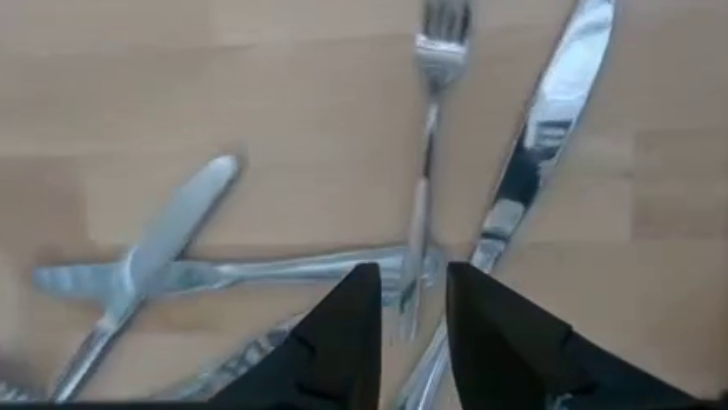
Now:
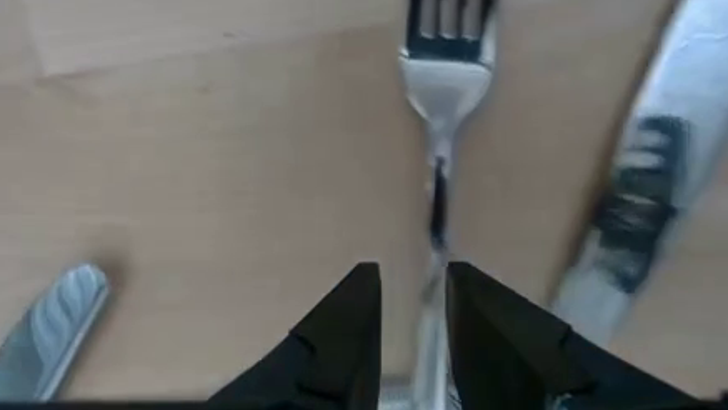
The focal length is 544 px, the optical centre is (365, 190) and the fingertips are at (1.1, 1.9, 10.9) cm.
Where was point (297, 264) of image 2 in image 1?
[347, 166]
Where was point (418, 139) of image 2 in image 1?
[421, 96]
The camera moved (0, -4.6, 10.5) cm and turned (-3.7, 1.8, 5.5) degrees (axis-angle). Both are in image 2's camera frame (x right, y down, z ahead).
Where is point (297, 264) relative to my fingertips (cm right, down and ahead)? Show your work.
Same point in image 1: (347, 166)
Lens distortion: small
With the camera's turn undone = (347, 166) rotated by (3.7, -1.8, -5.5) degrees = (326, 133)
Parallax in y = 133 - 264 = -131 px
Pixels from centre = 133 - 190 = -57 px
Depth = (focal length * move down - pixels from centre * move ahead) / parallax = (544 * (-4.6) - (-57) * 10.5) / (-131) = (-2502.4 - (-598.5)) / (-131) = -1903.9 / (-131) = 14.5 cm
Right of the camera = (x - centre x) * depth / focal length = (297 - 365) * 14.5 / 544 = -1.8 cm
Down from the camera = (y - centre y) * depth / focal length = (264 - 190) * 14.5 / 544 = 2.0 cm
From the fingertips = (right, down, depth) - fingertips = (-1.8, 2.0, 14.5) - (1.1, 1.9, 10.9) = (-2.9, 0.1, 3.6) cm
Would the fingertips close on that exact spot? no
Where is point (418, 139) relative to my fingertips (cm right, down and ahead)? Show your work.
Same point in image 1: (421, 96)
Lens distortion: small
With the camera's turn undone = (421, 96) rotated by (3.7, -1.8, -5.5) degrees = (393, 55)
Parallax in y = 55 - 139 = -84 px
Pixels from centre = 55 - 190 = -135 px
Depth = (focal length * move down - pixels from centre * move ahead) / parallax = (544 * (-4.6) - (-135) * 10.5) / (-84) = (-2502.4 - (-1417.5)) / (-84) = -1084.9 / (-84) = 12.9 cm
Right of the camera = (x - centre x) * depth / focal length = (418 - 365) * 12.9 / 544 = 1.3 cm
Down from the camera = (y - centre y) * depth / focal length = (139 - 190) * 12.9 / 544 = -1.2 cm
From the fingertips = (right, down, depth) - fingertips = (1.3, -1.2, 12.9) - (1.1, 1.9, 10.9) = (0.2, -3.1, 2.0) cm
Would the fingertips close on that exact spot? no
